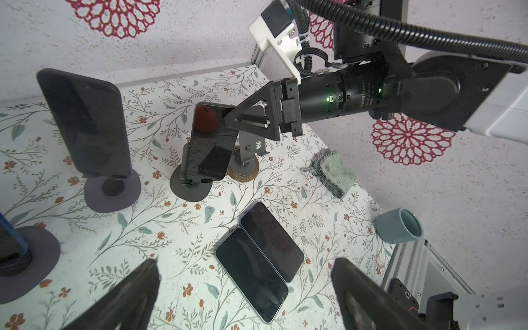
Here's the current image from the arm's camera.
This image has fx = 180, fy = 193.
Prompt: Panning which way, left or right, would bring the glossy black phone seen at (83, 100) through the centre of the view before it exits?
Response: Left.

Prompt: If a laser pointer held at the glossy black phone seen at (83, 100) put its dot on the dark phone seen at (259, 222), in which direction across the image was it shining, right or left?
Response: Right.

